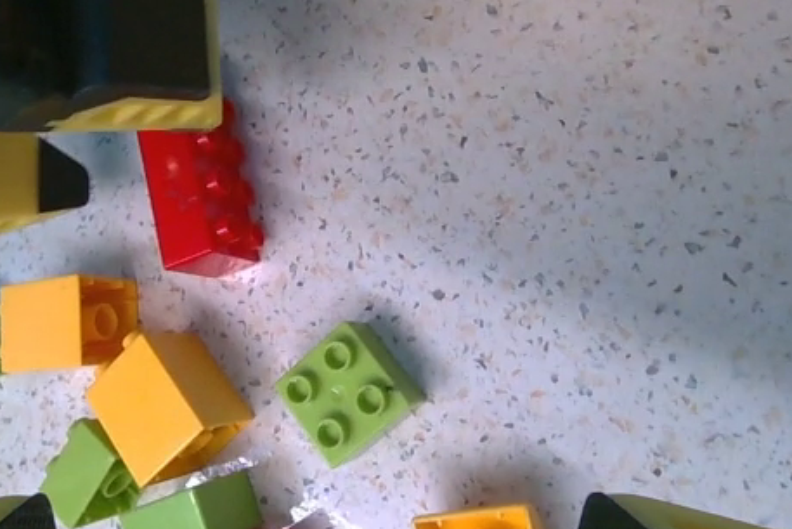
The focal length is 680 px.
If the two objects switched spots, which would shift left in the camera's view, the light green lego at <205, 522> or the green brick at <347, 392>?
the green brick

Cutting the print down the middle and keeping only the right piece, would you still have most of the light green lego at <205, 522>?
no

